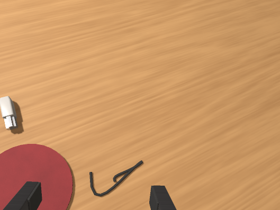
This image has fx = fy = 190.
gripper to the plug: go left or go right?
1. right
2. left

2. left

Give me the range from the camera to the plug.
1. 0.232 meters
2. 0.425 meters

1. 0.232 meters

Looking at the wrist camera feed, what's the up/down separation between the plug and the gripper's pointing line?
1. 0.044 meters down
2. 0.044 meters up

2. 0.044 meters up

